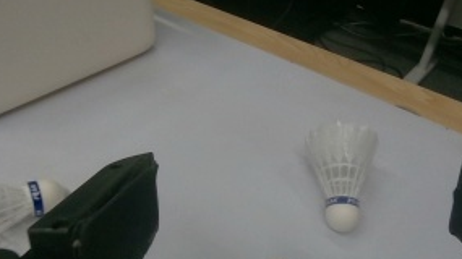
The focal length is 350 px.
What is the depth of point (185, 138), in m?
0.339
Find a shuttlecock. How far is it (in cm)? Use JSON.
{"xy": [341, 143], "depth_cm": 27.7}
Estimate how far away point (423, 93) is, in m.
0.464
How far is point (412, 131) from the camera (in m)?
0.372
